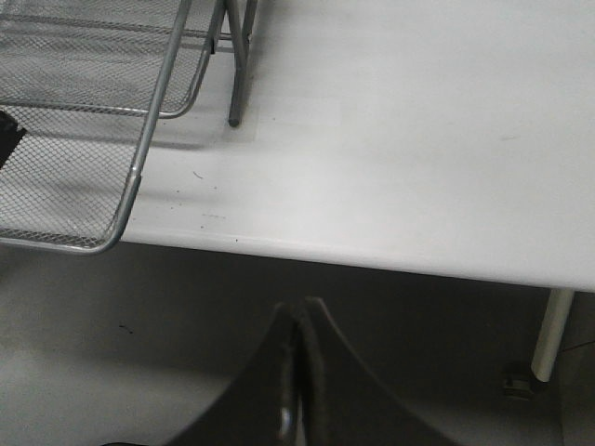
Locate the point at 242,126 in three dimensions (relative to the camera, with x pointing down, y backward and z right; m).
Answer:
(-0.078, -0.417, -0.048)

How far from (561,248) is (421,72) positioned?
19.8cm

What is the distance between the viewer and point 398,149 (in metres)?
0.401

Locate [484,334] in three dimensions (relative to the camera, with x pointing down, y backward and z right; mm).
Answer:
(259, -972, 401)

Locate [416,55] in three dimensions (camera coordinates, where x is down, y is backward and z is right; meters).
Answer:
(-0.151, -0.443, 0.118)

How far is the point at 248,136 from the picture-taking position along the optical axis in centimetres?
41.2

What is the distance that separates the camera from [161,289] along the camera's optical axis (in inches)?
43.00

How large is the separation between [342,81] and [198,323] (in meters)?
0.769

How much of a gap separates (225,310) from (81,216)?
0.703 metres

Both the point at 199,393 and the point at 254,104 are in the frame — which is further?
the point at 199,393

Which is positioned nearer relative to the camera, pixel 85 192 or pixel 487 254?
pixel 487 254

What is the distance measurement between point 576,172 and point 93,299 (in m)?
1.034

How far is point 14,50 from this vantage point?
0.456 m

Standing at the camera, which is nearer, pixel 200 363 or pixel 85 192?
pixel 85 192

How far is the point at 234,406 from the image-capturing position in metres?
0.070

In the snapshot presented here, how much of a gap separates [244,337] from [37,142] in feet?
2.340

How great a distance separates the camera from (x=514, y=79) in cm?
42.6

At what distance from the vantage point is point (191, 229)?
0.378 metres

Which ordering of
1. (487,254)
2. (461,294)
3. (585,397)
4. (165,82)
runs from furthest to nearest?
(461,294), (585,397), (487,254), (165,82)

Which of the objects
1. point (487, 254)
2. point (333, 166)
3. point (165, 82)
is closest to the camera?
point (165, 82)

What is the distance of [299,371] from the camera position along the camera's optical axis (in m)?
0.087

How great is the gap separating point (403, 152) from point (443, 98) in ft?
0.234

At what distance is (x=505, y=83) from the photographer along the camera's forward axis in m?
0.425
